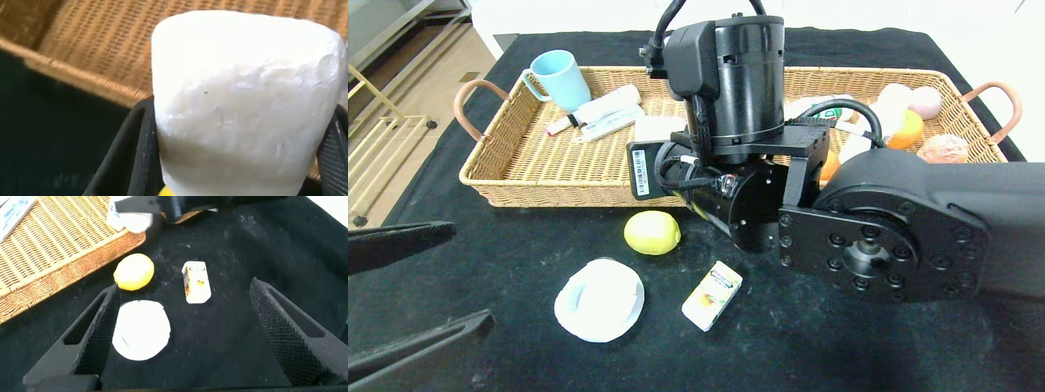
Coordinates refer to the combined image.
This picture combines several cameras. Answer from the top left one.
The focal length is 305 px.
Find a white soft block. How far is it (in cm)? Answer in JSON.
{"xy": [243, 98], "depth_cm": 9.9}
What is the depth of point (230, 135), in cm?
10.8
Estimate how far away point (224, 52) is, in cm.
9.3
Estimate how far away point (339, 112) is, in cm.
11.7
